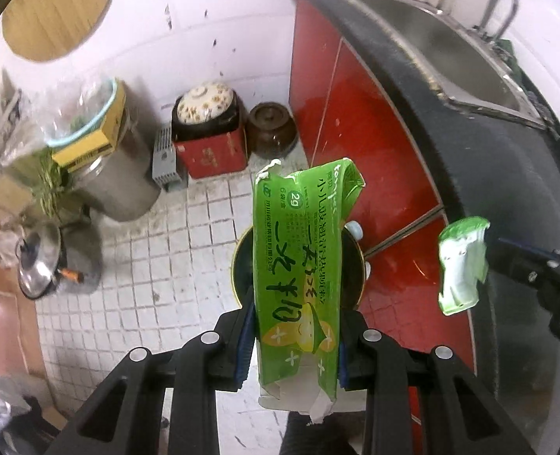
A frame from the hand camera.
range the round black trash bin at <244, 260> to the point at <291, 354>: 0.361 meters
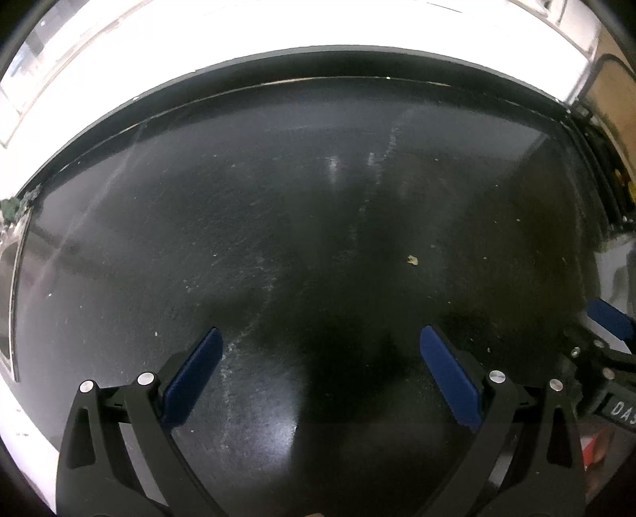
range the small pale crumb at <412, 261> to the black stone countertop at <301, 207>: 0.087 meters
